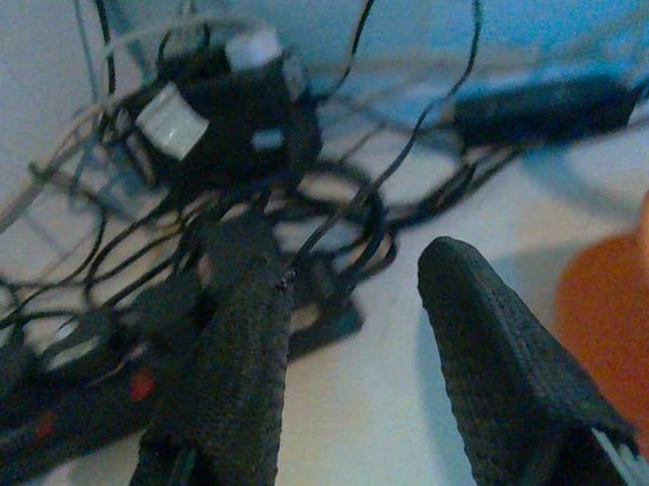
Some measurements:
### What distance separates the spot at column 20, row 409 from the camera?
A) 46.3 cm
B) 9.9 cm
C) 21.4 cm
C) 21.4 cm

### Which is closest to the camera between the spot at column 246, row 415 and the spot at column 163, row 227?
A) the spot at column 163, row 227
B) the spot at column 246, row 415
B) the spot at column 246, row 415

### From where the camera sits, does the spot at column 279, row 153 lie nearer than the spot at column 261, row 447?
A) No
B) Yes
A) No

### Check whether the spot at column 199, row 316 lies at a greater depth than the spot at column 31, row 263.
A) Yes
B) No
B) No

